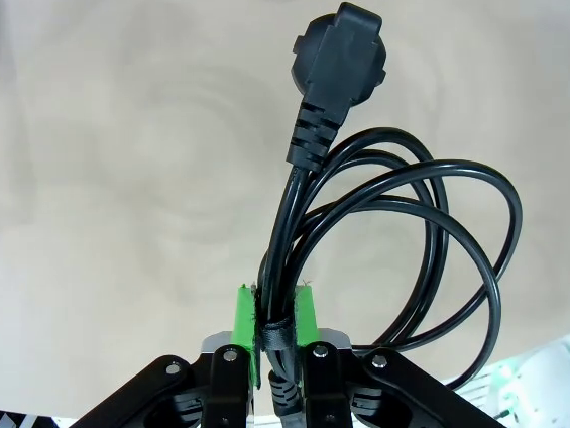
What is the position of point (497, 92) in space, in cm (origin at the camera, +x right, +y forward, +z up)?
(16.5, 23.9, 9.4)

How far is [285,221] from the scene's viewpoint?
0.394 feet

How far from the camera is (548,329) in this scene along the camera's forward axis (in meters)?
0.322

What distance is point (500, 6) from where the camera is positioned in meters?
0.216

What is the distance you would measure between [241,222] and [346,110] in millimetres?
173

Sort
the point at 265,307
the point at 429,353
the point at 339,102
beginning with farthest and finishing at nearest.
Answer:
the point at 429,353
the point at 265,307
the point at 339,102

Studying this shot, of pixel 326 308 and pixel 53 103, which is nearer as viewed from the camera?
pixel 53 103

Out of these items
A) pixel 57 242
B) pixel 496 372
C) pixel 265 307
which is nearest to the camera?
pixel 265 307

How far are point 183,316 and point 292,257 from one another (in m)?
0.200

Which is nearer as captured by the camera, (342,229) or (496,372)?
(342,229)

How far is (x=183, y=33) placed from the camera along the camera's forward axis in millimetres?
222

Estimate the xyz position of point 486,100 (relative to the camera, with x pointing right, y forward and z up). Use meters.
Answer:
(0.155, 0.242, 0.087)

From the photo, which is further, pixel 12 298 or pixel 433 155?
pixel 12 298

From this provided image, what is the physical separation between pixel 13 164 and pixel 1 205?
0.143 feet

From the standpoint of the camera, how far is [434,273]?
0.160 m

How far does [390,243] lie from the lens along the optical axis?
278mm

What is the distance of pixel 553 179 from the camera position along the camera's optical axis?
26.4 cm

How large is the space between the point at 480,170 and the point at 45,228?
31.1 cm

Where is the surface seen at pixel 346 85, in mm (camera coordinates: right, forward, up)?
(19, 105, 39)

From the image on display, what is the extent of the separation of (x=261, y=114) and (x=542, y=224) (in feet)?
0.872

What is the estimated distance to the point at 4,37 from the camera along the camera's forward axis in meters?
0.209

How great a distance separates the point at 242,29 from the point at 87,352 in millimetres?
323

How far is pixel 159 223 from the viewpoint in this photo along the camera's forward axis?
10.49 inches
